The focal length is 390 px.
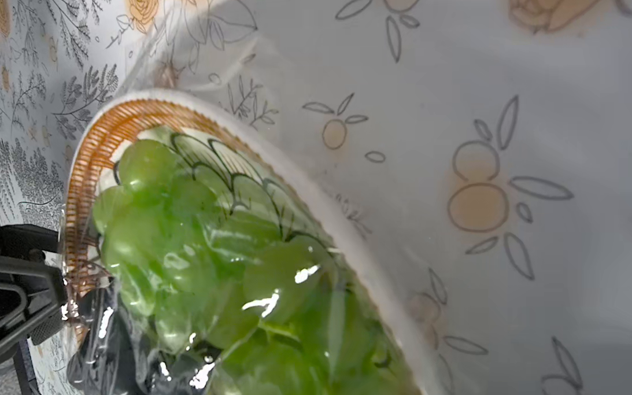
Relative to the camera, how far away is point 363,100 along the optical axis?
11.2 centimetres

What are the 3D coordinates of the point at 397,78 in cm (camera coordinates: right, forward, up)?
(2.0, 10.6, 2.8)

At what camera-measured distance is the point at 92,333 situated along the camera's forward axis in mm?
143

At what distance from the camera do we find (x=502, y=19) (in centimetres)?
9.1

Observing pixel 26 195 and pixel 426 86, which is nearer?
pixel 426 86

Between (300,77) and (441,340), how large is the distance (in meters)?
0.08

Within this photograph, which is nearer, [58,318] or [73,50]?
[58,318]

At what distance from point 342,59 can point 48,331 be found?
0.17 meters

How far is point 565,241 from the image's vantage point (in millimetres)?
91

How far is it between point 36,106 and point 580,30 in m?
0.33

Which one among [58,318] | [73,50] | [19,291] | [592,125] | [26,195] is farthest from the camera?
[26,195]

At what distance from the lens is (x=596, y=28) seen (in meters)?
0.08

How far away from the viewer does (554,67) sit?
87 mm

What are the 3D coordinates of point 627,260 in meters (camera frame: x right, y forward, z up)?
(0.059, 0.085, -0.012)

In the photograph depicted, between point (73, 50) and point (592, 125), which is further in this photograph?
point (73, 50)

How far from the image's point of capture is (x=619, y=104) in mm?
83

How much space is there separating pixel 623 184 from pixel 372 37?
0.06 meters

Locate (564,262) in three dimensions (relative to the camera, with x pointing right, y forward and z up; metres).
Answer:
(0.051, 0.091, -0.013)

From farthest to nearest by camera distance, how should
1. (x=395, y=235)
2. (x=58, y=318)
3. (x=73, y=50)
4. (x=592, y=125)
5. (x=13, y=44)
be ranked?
(x=13, y=44) > (x=73, y=50) > (x=58, y=318) > (x=395, y=235) > (x=592, y=125)

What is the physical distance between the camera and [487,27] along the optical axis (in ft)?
0.31

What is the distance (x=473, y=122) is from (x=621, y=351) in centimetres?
5.3

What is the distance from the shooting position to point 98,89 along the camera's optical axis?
20.6 cm

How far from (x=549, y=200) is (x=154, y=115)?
0.338ft
